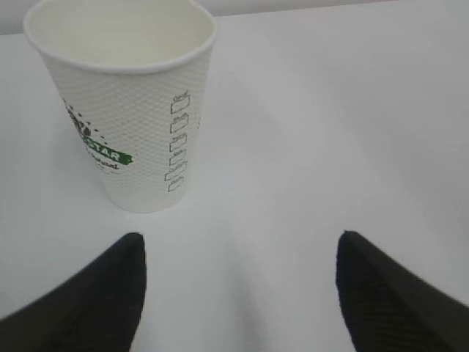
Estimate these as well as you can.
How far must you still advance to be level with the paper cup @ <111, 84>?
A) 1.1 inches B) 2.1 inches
B
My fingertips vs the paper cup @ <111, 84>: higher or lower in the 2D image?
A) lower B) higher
A
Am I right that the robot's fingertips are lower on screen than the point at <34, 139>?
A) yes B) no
A
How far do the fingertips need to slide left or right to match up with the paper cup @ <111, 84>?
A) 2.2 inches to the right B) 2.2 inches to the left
B
